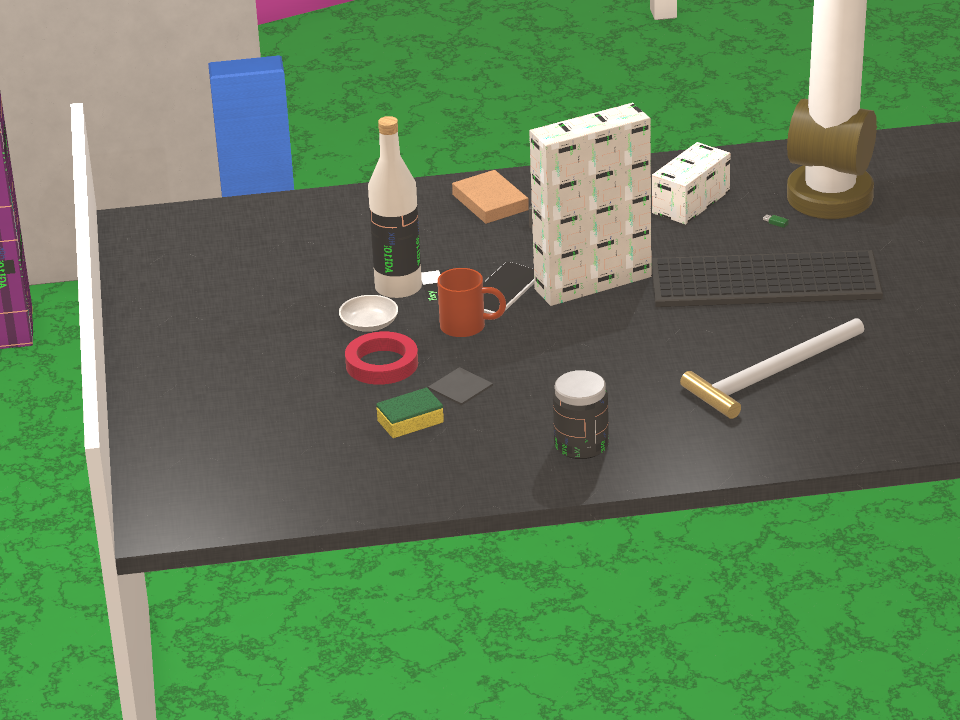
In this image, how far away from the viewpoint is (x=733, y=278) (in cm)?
454.9

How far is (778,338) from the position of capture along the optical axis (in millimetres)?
4430

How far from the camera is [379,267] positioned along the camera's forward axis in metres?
4.553

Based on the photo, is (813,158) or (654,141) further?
(654,141)

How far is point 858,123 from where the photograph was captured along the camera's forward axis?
15.256ft

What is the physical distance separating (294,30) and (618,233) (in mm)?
2919

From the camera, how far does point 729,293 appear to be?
4514mm

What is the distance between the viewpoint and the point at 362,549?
5.451 meters

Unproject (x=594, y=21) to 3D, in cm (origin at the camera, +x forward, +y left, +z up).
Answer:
(725.9, -29.1, 86.0)

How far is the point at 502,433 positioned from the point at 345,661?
106.3cm

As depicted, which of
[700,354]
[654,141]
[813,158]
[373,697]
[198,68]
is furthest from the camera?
[654,141]

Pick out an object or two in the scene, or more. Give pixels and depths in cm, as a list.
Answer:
- box [490,196]: 478.0 cm
- bottle [394,219]: 449.2 cm

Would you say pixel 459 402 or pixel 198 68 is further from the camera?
pixel 198 68

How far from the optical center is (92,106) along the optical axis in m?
6.077

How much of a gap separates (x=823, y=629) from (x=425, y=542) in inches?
31.03

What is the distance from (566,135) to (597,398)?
18.99 inches

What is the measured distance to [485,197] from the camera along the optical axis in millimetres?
4778

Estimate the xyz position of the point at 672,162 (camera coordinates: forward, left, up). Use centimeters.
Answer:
(475.0, -32.0, 32.8)
